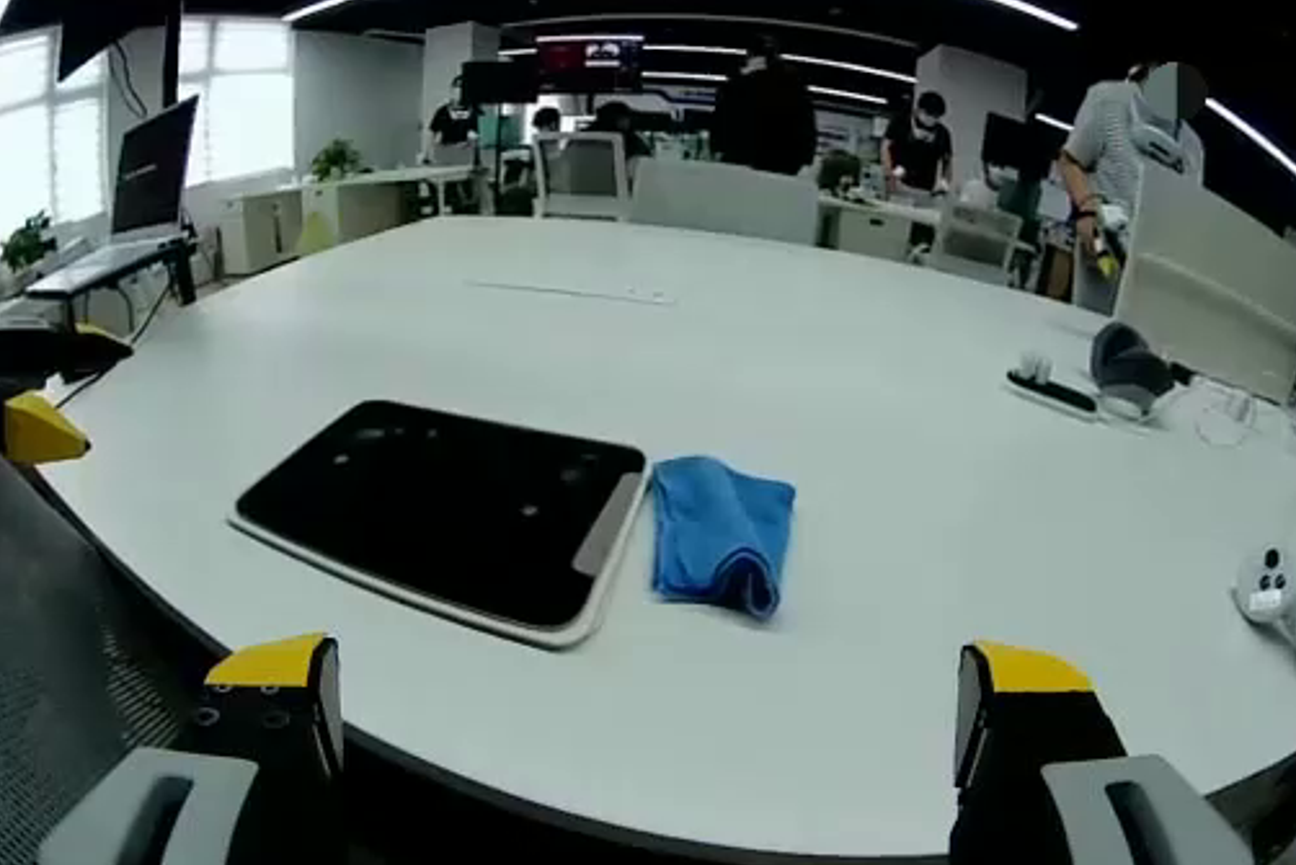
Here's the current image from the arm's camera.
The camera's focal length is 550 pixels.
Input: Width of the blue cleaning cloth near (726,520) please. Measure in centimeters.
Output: 6.6 centimeters.
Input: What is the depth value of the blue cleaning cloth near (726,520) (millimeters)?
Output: 252 millimeters.
